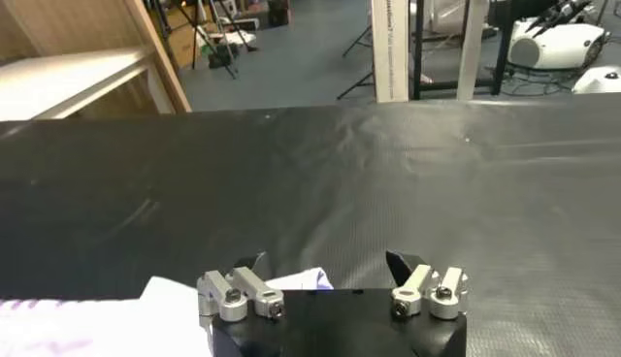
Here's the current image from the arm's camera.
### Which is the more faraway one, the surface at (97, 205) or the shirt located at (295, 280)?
surface at (97, 205)

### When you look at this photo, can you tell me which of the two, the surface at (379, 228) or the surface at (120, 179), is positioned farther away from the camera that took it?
surface at (120, 179)

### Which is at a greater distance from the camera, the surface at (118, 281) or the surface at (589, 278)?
surface at (118, 281)

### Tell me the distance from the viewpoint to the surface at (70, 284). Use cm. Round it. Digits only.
29

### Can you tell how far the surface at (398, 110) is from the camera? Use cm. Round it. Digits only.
45

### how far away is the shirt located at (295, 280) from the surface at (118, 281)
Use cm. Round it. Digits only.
17

